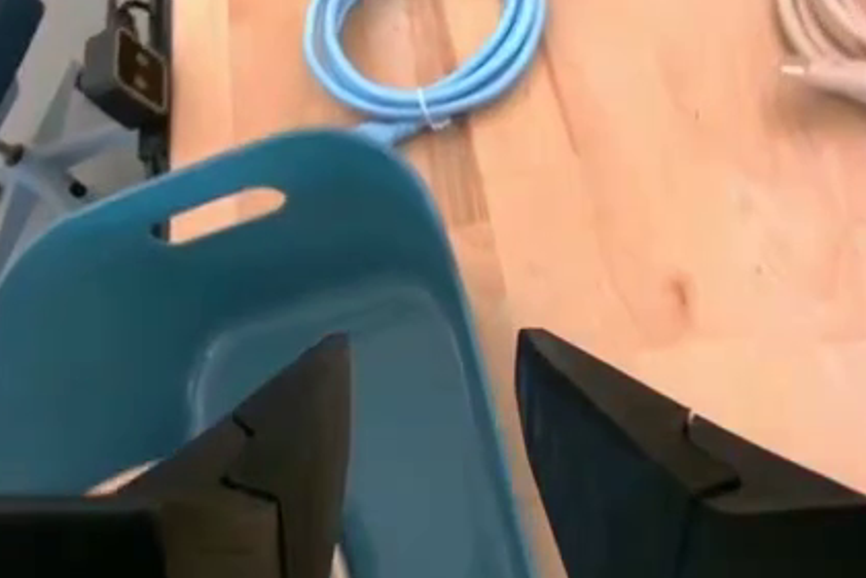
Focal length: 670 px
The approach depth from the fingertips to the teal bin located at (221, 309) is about 20.7 cm.
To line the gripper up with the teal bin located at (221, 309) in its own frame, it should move 8.5 cm to the left and 9.4 cm down.
